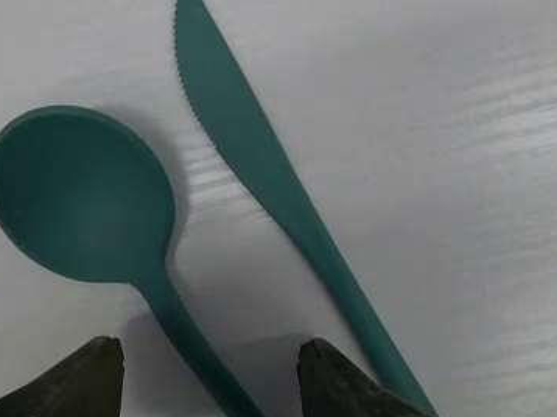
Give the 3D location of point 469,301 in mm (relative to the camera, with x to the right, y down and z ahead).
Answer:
(44, 22, 144)

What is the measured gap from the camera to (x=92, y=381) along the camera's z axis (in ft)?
0.37

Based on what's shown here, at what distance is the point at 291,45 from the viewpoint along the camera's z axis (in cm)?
14.2

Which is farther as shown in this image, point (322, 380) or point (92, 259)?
point (92, 259)

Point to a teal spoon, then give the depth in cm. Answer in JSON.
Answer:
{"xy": [80, 195], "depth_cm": 14.2}

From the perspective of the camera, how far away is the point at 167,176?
5.59 inches

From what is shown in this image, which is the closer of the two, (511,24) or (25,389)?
(25,389)

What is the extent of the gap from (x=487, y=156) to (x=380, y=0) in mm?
41

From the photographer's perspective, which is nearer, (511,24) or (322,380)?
(322,380)

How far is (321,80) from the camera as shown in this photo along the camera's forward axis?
142mm

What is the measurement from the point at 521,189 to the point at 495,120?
16mm

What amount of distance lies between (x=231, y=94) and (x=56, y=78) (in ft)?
0.14

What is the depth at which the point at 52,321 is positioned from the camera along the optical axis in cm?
15.2

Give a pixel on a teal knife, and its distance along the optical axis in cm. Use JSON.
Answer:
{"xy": [259, 164], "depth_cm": 14.4}

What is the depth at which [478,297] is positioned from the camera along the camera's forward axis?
0.14 m

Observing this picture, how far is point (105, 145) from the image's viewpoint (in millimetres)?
140

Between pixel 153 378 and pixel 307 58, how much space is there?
86 millimetres

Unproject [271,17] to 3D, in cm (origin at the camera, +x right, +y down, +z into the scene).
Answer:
(-0.2, -4.2, 14.1)

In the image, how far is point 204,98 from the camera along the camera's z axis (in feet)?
0.47
